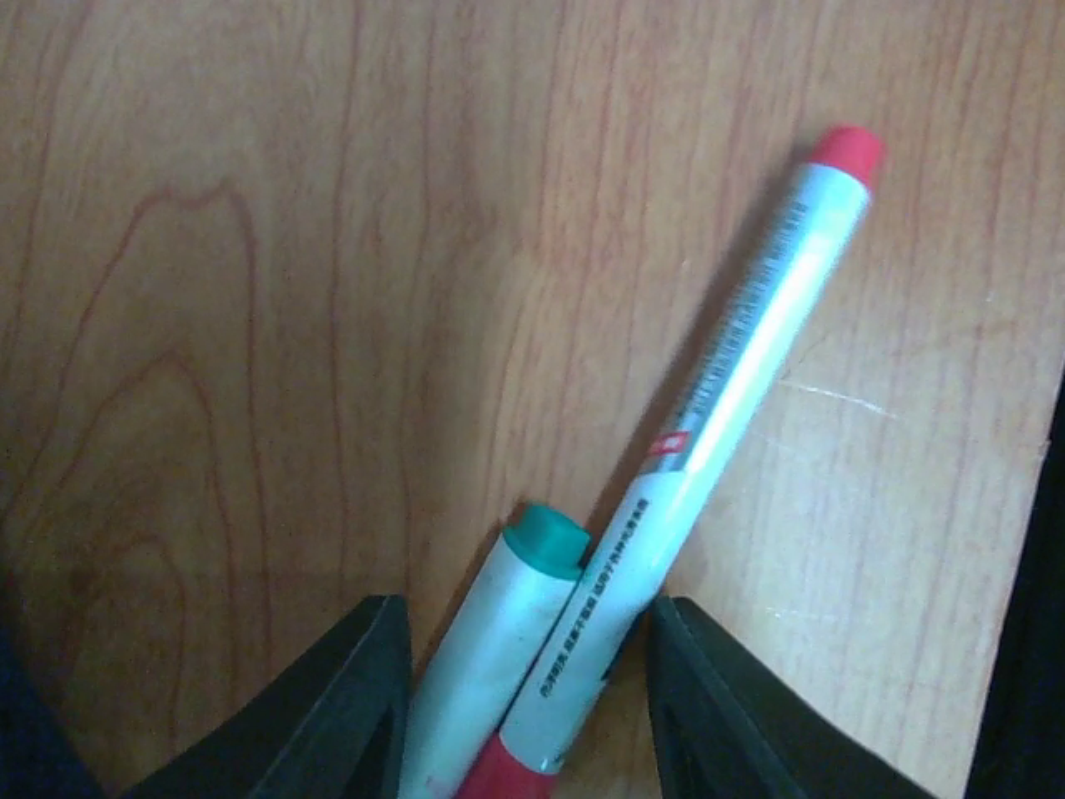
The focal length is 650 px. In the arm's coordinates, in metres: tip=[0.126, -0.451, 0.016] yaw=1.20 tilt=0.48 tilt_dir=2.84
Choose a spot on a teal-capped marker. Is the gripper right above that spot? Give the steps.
Teal-capped marker: pixel (516, 600)
Where the gripper would land: (531, 637)
Error right in the image ≈ -0.001 m
Error up in the image ≈ 0.006 m
Image right, in the arm's axes = (cos(yaw), sin(yaw)) = (cos(1.20), sin(1.20)) = (0.362, 0.932)
Image up, in the arm's axes = (-sin(yaw), cos(yaw)) = (-0.932, 0.362)
Move = error right · image right + error up · image up = -0.001 · (0.362, 0.932) + 0.006 · (-0.932, 0.362) = (-0.006, 0.001) m
Goal = tip + move = (0.126, -0.451) + (-0.006, 0.001) = (0.120, -0.450) m
Distance to move = √((-0.006)² + 0.001²) = 0.006 m
Lined up (within 0.02 m)? 0.006 < 0.02, so yes
